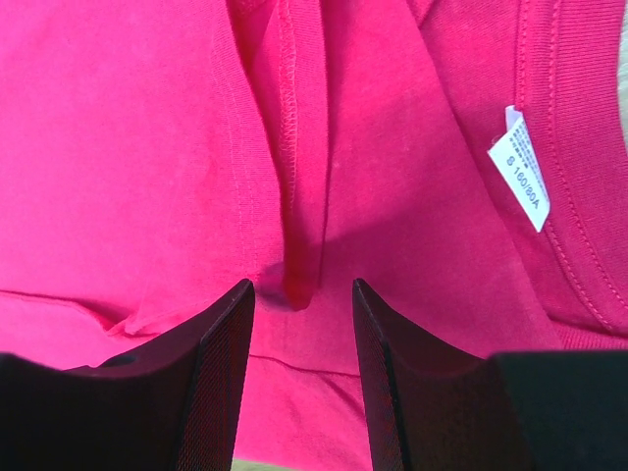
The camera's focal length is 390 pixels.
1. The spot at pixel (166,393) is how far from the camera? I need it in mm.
It's 65 millimetres away.
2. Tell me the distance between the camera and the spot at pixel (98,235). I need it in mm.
Looks like 214 millimetres.
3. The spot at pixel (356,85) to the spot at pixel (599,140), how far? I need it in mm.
Estimated: 79 millimetres.
